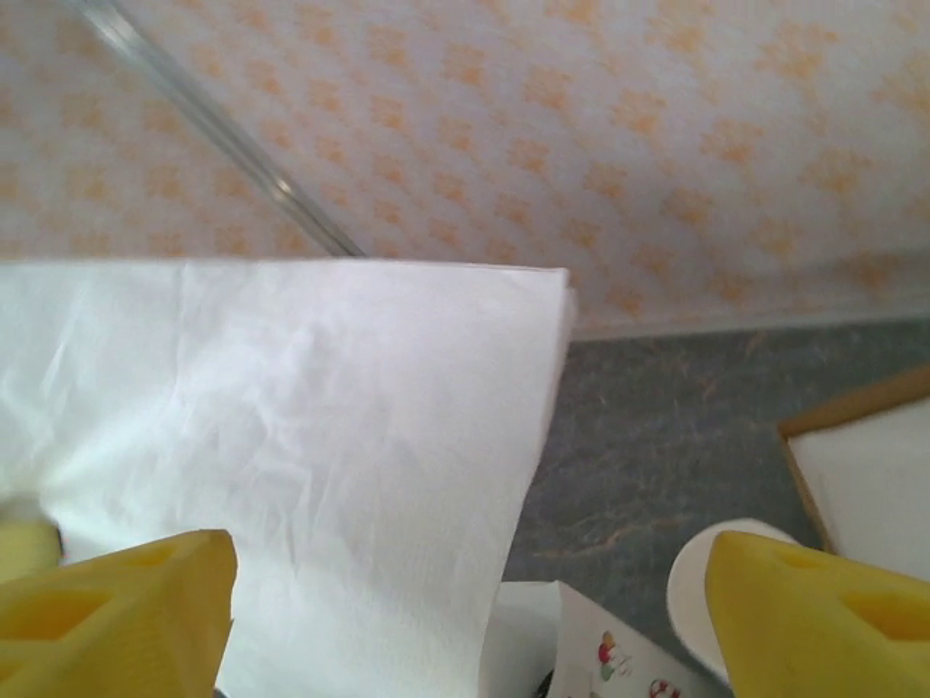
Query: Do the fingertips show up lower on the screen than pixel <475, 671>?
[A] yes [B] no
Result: B
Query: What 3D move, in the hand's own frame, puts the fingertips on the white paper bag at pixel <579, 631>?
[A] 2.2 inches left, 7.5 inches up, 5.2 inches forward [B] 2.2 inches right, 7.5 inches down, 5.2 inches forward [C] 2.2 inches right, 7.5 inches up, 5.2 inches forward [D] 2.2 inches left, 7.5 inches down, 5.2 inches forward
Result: B
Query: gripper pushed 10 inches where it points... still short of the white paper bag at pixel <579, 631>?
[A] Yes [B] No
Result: B
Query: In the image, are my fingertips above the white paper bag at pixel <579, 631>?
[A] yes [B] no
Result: A
